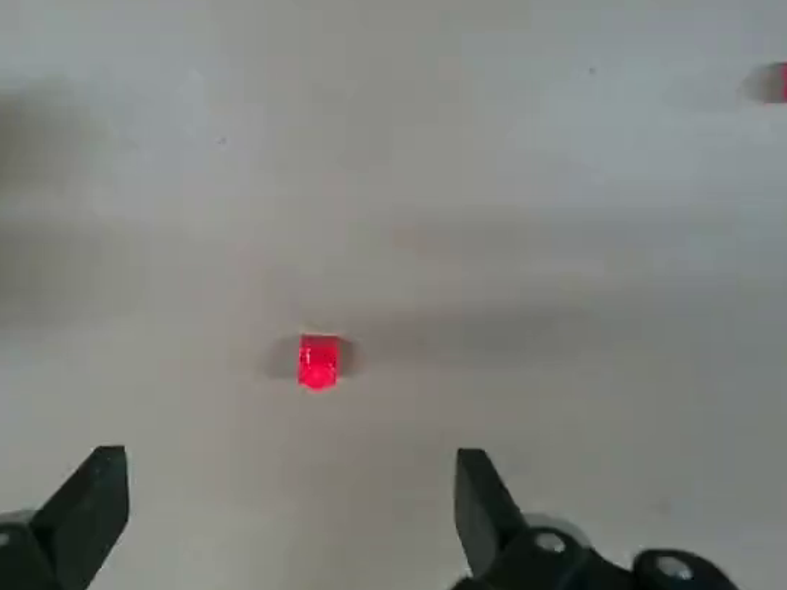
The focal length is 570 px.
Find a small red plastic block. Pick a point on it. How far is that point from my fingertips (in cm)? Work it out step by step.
Where the fingertips would meet: at (295, 457), depth ≈ 15.6 cm
Small red plastic block: at (317, 366), depth ≈ 42.9 cm
Ahead = object depth - fingertip depth = 42.9 - 15.6 = 27.3 cm
Right of the fingertips ≈ 0.2 cm
Down from the fingertips ≈ 2.0 cm
Straight-line distance = √(ahead² + right² + down²) = √(27.3² + 0.2² + 2.0²) = 27.4 cm
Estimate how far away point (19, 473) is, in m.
0.49
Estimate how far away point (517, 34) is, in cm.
44.0
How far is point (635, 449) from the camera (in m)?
0.50
